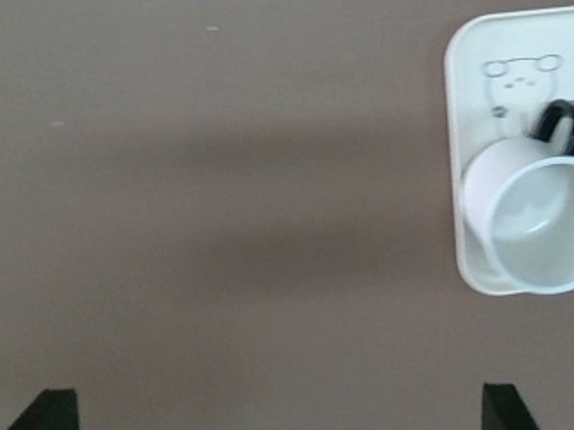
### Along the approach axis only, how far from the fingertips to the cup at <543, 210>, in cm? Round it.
It's 37cm.

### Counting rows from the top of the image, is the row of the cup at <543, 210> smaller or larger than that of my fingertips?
The row number is smaller for the cup at <543, 210>.

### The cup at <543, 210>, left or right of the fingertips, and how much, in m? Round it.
Approximately 0.18m to the right.

